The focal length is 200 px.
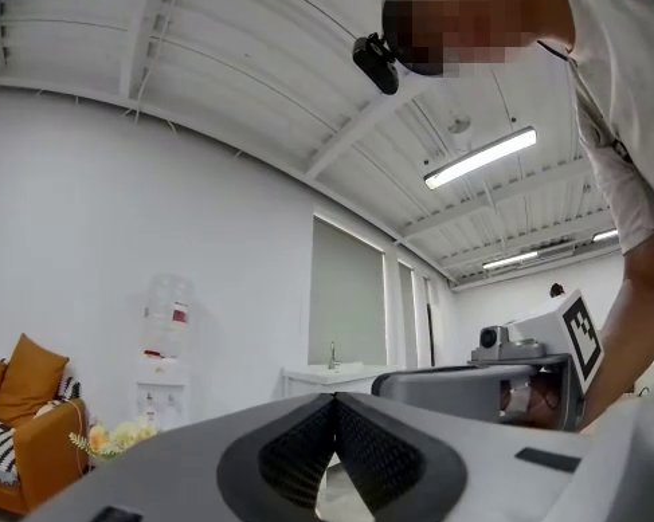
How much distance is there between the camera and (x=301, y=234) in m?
2.16

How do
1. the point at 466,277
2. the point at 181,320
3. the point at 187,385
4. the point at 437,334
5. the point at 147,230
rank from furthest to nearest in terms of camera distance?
the point at 466,277 → the point at 437,334 → the point at 147,230 → the point at 181,320 → the point at 187,385

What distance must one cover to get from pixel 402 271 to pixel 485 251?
77.21 inches

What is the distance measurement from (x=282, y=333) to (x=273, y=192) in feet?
4.66

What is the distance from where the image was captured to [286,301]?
5.849ft

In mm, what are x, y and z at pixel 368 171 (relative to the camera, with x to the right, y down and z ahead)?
(489, -1088, 2346)

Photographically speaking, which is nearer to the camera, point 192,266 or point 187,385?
point 187,385

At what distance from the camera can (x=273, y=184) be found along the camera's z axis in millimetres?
2108

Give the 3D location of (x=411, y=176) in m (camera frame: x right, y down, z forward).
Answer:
(1.034, -1.072, 2.359)

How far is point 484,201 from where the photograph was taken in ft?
7.88

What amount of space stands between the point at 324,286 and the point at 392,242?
1813mm

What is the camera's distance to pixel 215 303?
1.36m

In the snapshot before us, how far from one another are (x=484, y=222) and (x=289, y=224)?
320.1 cm

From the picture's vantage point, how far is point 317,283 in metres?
2.15

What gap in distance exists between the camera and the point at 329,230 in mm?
2575

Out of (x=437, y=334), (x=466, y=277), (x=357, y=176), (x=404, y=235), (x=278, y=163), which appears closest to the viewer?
(x=278, y=163)

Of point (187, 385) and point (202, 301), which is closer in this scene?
point (187, 385)

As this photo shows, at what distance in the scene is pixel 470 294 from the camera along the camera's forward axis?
444.6 centimetres

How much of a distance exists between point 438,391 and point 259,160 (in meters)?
2.45

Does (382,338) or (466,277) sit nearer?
(382,338)

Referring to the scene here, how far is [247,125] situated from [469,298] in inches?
220.05

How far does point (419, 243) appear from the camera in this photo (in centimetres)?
367.7

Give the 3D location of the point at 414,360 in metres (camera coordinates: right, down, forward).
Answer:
(1.512, 1.686, 3.048)
